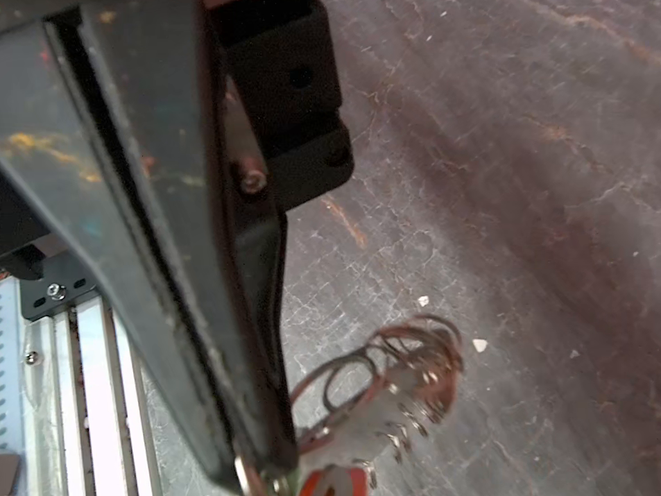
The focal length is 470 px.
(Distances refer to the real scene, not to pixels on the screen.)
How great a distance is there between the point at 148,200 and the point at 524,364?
0.27 m

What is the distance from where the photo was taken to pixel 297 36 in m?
0.12

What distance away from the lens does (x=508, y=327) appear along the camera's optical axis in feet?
0.99

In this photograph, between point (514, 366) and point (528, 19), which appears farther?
point (528, 19)

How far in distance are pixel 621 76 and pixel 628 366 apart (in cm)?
21.9

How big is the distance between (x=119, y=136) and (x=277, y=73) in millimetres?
54

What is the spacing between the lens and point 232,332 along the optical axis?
0.245 feet

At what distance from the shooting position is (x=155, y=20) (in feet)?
0.29

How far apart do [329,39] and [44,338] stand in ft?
1.21

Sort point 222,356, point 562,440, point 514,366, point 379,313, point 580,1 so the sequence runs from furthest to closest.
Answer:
point 580,1
point 379,313
point 514,366
point 562,440
point 222,356

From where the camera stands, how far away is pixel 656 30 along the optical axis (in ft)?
1.20

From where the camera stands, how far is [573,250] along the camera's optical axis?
0.31m

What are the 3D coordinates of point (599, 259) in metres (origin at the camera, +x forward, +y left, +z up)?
(0.303, -0.185, -0.007)

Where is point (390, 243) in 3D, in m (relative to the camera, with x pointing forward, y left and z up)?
(0.351, -0.047, 0.003)

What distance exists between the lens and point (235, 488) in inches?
2.80

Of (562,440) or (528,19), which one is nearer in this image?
(562,440)

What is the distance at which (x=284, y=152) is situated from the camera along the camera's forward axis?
5.34 inches

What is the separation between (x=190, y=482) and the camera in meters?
0.32

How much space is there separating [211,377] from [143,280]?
0.058 ft

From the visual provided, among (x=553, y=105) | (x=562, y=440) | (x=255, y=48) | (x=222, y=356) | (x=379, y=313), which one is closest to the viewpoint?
(x=222, y=356)

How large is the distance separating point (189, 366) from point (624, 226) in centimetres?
32.8

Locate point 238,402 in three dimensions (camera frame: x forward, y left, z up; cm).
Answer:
(7.2, 1.3, -2.2)

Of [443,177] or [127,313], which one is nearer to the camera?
[127,313]
